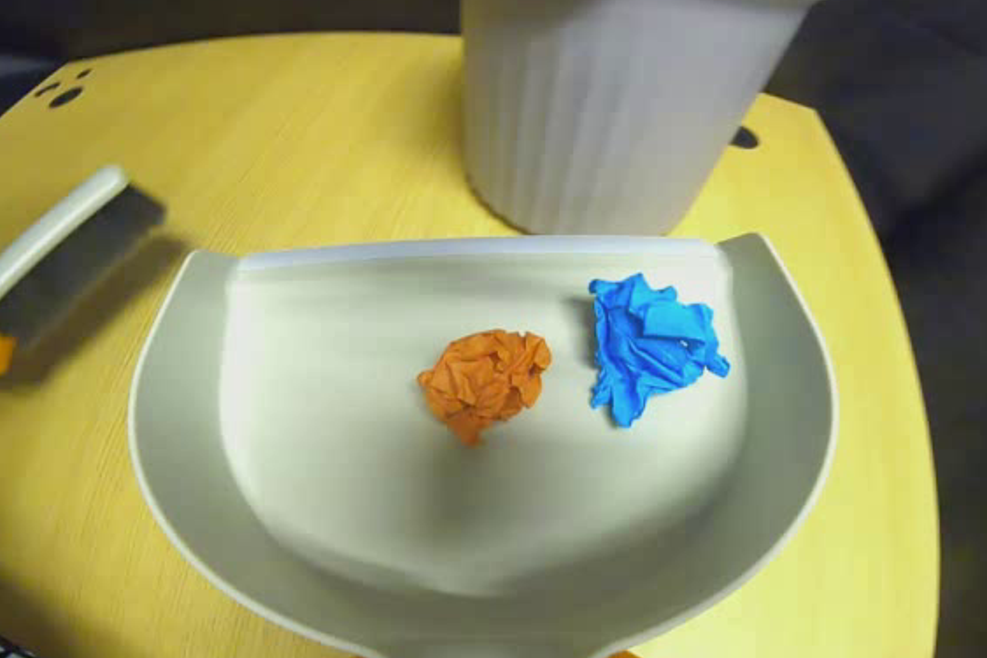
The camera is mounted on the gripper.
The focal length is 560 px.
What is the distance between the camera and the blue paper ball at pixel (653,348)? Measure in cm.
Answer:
It's about 17.7 centimeters away.
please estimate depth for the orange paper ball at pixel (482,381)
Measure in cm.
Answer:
Around 18.2 centimeters.
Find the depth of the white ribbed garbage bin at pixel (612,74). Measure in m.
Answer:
About 0.193 meters.
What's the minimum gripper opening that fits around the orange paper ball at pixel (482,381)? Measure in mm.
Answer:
Maybe 46 millimeters.
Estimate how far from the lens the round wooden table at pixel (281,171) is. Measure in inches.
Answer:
Estimated at 13.2 inches.
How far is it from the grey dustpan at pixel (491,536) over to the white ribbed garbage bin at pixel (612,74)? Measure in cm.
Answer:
20.7 centimeters
